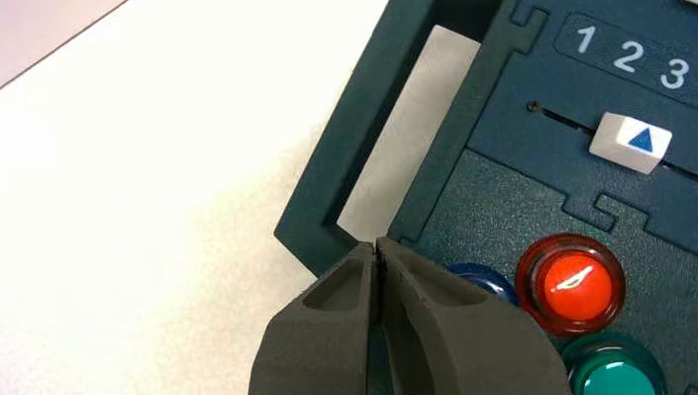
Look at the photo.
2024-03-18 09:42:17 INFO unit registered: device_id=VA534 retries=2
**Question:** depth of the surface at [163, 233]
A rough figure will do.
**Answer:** 25 cm

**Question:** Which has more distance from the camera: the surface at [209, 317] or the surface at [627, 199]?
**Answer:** the surface at [209, 317]

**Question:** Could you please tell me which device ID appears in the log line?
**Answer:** VA534

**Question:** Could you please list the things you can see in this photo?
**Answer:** A dark panel with a slider, printed numbers and round buttons, a pale surface, and dark gripper fingers.

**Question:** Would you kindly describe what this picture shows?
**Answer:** A gripper's dark fingers are held over the corner of a dark task board that rests on a pale, brightly lit surface.

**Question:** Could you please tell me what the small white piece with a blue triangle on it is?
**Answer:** A slider knob

